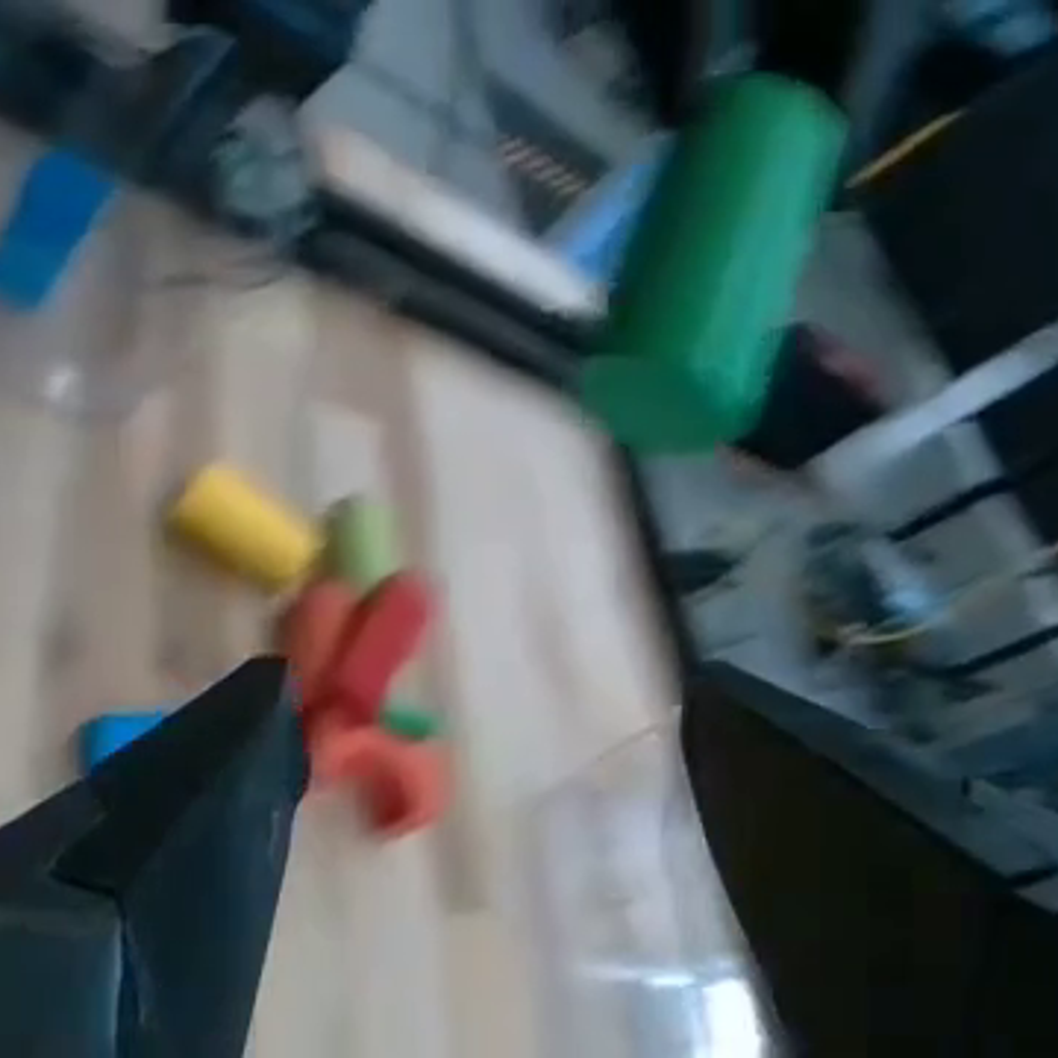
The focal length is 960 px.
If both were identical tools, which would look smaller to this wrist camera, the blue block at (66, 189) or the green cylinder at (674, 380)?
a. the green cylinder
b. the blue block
b
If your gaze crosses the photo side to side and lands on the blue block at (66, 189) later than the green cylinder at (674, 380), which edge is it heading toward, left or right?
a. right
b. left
b
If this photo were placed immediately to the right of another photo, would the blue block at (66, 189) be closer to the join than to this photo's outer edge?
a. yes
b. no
a
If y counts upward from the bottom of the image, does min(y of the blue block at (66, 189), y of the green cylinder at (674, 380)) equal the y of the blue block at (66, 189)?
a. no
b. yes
a
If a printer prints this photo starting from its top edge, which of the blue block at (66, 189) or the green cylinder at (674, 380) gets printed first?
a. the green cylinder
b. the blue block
b
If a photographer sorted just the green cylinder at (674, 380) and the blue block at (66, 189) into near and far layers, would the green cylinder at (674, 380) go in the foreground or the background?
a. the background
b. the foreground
b
